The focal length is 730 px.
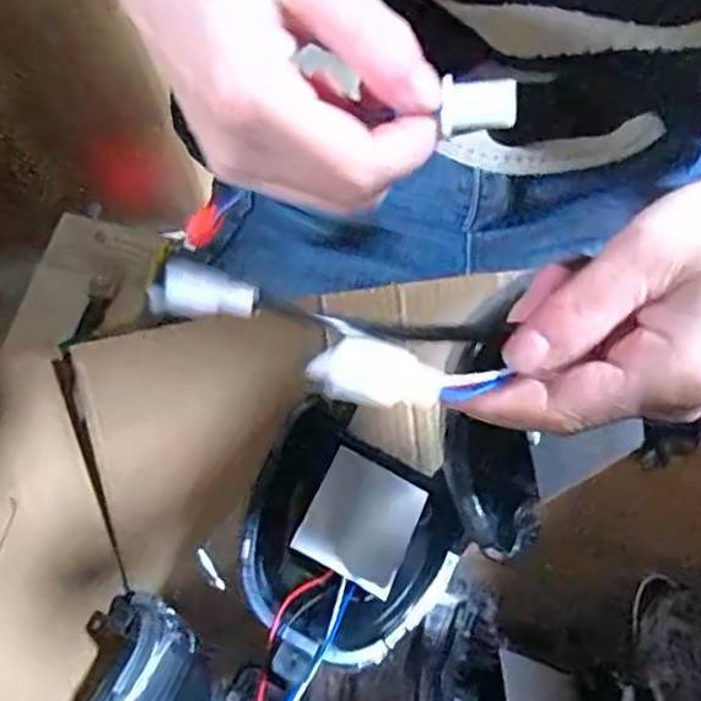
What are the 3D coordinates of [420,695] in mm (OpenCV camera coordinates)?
(43, 211, 446)

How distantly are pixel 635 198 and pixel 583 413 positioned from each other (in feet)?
0.894

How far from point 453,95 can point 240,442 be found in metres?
0.316

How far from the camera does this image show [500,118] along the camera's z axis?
201 millimetres

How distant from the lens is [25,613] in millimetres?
397

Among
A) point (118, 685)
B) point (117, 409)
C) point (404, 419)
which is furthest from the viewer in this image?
point (404, 419)

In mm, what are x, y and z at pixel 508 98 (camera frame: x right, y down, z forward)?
(43, -69, 199)

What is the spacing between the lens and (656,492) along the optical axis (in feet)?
1.636

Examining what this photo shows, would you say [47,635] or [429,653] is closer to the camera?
[47,635]

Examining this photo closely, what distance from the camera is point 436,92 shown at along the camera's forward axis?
20.1 cm

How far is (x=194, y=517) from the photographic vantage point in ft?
1.522

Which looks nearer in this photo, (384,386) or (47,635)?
(384,386)

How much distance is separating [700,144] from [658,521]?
0.244 m

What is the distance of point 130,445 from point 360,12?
0.322m

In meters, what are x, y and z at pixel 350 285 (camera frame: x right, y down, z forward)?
(0.000, -0.042, 0.464)

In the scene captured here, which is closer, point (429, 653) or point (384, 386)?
point (384, 386)

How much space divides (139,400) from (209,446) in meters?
0.053

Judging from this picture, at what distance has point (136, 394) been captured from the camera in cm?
44.5

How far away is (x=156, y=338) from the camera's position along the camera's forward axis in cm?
45.0

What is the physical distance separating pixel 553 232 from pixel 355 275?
0.125 m

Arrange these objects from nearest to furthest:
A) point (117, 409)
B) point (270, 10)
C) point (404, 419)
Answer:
point (270, 10), point (117, 409), point (404, 419)

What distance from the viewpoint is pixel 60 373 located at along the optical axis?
0.434 meters

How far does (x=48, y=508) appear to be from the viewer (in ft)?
1.373
